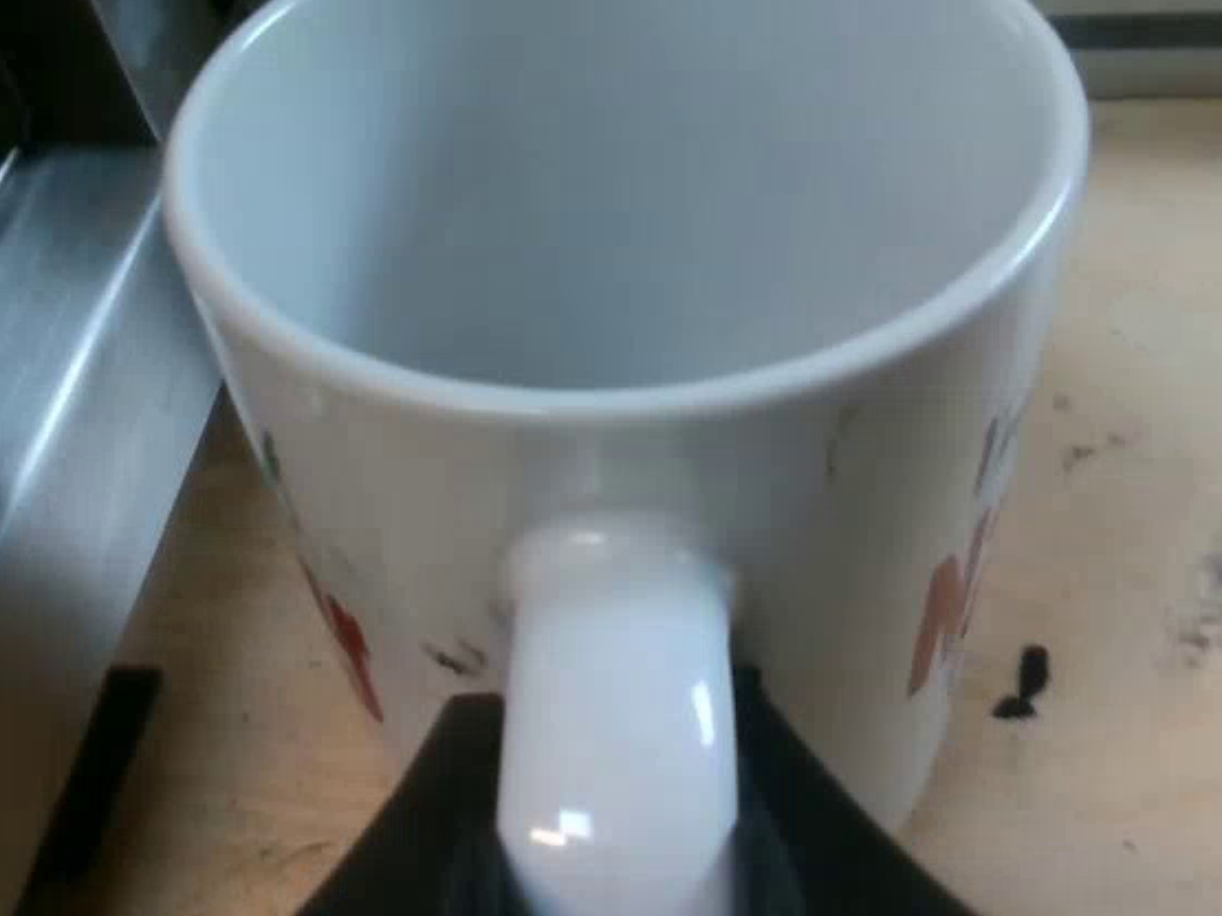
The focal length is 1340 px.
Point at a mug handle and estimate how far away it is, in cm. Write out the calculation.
Position in the image: (615, 820)
Endpoints: (502, 747), (733, 752)
Size in pixels = sqrt((733 - 502)^2 + (752 - 747)^2) = 231 px
Actual size ≈ 1.6 cm
Distance from the camera = focal length * actual size / size in pixels = 1340 * 1.6 / 231 = 9.3 cm
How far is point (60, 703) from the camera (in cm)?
18.3
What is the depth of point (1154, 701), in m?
0.189
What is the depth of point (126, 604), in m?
0.197
